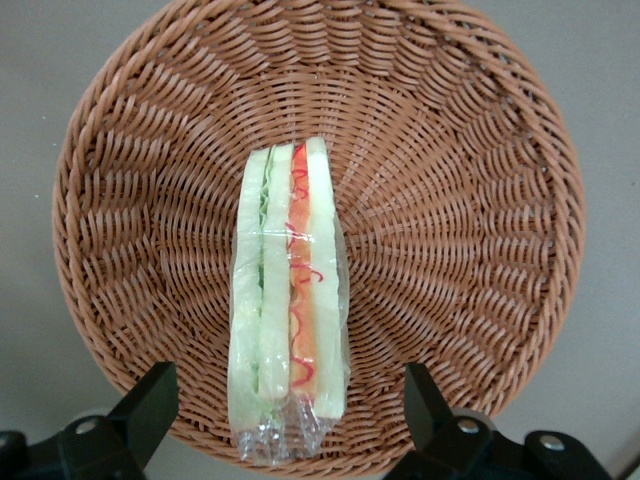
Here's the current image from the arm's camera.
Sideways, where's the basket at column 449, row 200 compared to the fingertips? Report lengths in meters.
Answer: right by 0.09 meters
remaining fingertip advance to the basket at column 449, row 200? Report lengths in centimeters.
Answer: 9 centimeters
